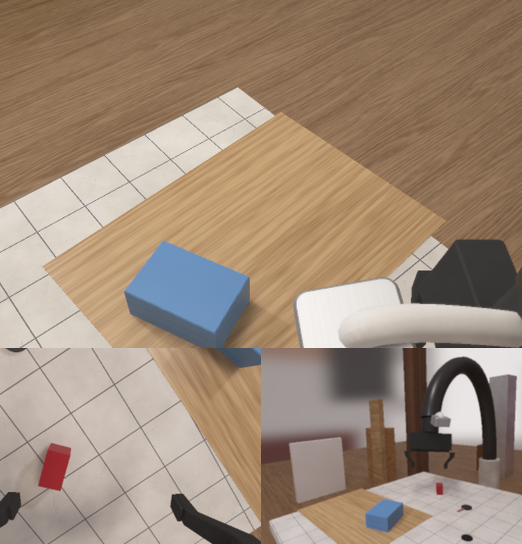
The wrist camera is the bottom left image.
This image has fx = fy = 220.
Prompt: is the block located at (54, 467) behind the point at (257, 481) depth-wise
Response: Nope

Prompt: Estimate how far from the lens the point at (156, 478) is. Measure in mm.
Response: 238 mm

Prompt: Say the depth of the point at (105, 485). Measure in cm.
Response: 22.6 cm

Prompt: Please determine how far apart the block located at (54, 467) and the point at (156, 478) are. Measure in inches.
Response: 4.2 in

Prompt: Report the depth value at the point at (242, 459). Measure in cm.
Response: 25.6 cm

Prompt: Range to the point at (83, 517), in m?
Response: 0.228 m

